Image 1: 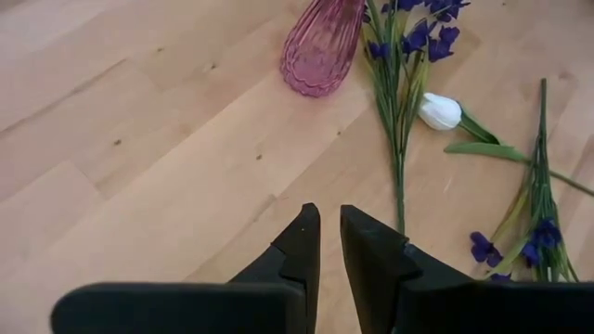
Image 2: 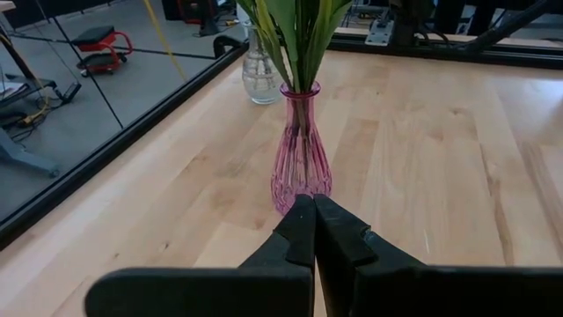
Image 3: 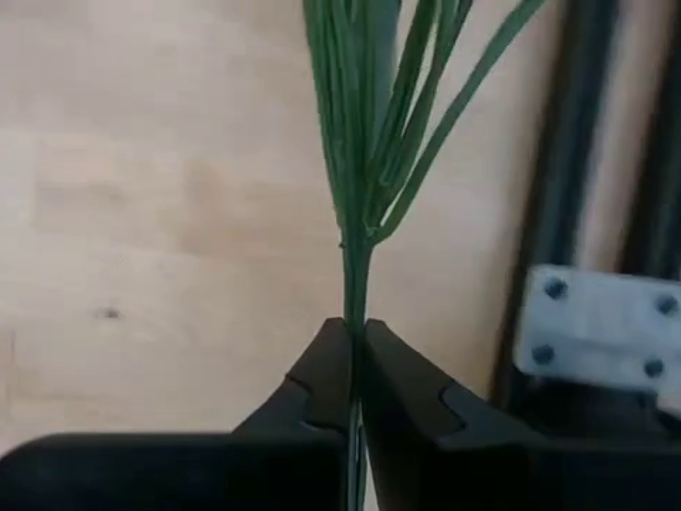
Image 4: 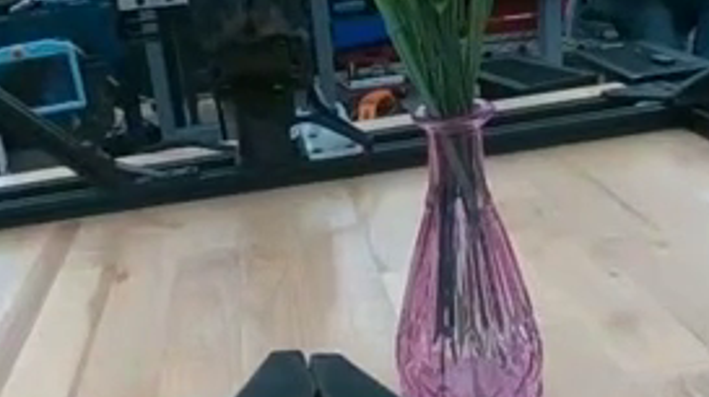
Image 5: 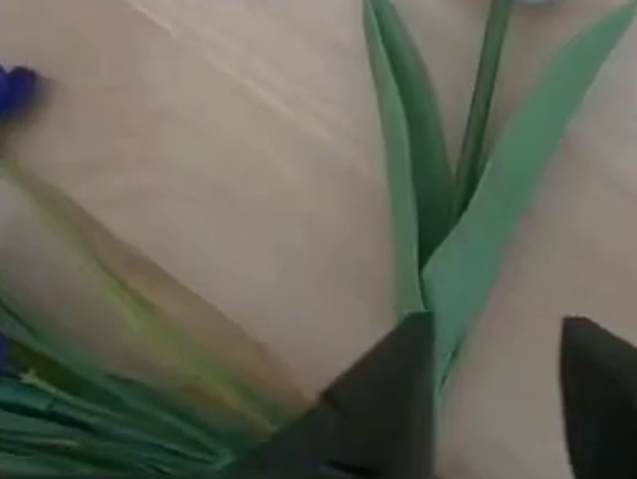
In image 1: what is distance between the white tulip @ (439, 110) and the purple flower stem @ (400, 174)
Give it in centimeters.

~8.0 centimeters

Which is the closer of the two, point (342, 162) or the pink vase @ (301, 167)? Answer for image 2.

the pink vase @ (301, 167)

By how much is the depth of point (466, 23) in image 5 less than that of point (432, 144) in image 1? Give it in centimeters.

17.5 centimeters

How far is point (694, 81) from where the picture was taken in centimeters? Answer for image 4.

~80.0 centimeters

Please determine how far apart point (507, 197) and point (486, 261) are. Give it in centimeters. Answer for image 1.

~7.9 centimeters

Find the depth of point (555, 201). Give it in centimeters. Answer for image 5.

~14.4 centimeters

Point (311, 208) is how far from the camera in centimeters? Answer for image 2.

~9.0 centimeters

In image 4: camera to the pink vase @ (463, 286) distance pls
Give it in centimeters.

~38.1 centimeters

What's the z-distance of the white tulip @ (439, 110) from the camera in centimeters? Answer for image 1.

~30.7 centimeters

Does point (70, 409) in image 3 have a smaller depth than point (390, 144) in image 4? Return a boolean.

true

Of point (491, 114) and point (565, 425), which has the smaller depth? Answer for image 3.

point (565, 425)

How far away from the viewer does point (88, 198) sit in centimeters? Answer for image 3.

~21.3 centimeters

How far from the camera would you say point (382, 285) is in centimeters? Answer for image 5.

~15.8 centimeters

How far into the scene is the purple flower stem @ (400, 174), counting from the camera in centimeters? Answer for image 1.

~29.5 centimeters

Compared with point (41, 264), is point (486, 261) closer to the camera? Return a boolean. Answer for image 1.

false

